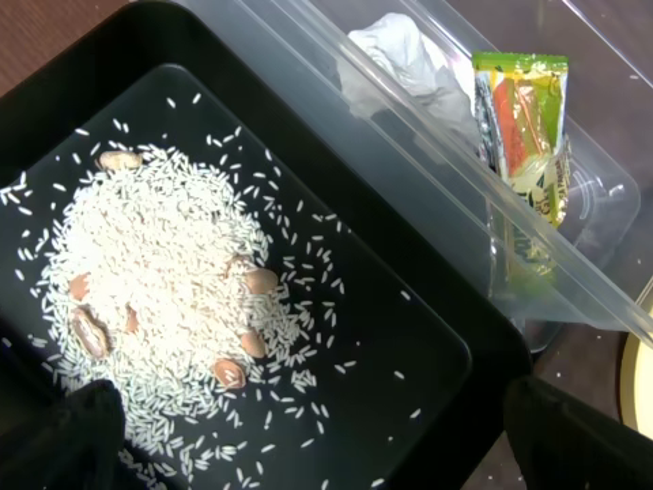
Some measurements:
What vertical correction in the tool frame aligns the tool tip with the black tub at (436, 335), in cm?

down: 8.2 centimetres

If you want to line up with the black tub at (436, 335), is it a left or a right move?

right

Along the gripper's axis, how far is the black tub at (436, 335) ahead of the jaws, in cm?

13.1 centimetres

